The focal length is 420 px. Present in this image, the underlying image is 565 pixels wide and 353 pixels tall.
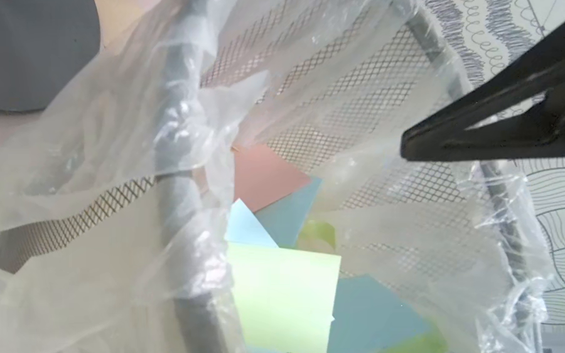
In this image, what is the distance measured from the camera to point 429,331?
0.26 m

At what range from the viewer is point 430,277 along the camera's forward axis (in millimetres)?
270

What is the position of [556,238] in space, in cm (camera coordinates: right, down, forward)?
(37.5, 8.5, 71.3)

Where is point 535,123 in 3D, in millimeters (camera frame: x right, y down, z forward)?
(108, -21, 223)

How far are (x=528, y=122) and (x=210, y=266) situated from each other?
7.31 inches

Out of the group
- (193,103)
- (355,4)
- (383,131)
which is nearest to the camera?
(193,103)

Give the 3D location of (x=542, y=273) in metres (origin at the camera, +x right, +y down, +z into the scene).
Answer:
(0.124, 0.046, 0.247)

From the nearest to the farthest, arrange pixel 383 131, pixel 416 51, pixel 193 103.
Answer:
pixel 193 103 < pixel 416 51 < pixel 383 131

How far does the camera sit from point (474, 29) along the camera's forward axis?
2.133 ft

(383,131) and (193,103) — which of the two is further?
(383,131)

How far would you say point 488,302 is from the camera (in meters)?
0.24

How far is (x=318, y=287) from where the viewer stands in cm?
22.4

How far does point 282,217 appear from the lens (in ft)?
0.87

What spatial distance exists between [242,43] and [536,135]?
13.9 centimetres

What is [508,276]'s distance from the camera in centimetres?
24.3

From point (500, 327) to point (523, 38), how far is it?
498mm

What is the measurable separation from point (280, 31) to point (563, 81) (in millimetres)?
118

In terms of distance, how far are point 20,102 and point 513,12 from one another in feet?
1.96

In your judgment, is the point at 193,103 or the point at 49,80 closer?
the point at 193,103

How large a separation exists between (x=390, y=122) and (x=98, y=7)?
305 millimetres

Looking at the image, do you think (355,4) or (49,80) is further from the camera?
(49,80)

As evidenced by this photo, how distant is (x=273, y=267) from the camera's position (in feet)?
0.71

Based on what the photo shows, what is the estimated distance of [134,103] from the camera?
4.16 inches
